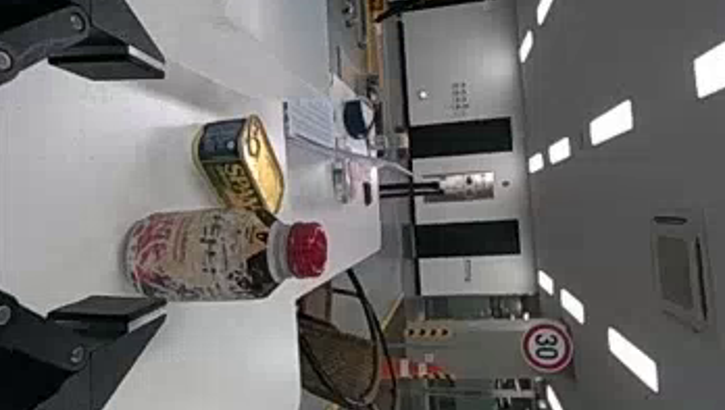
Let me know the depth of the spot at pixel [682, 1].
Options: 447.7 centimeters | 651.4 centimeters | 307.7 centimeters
307.7 centimeters
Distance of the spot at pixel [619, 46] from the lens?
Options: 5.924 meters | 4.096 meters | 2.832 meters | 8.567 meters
4.096 meters
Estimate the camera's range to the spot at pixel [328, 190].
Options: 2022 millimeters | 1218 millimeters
1218 millimeters
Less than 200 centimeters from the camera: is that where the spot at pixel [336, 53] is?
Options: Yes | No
No
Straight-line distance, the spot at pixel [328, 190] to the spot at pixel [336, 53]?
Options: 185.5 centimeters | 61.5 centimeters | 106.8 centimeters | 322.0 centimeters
322.0 centimeters
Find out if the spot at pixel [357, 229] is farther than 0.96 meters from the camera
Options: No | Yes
Yes
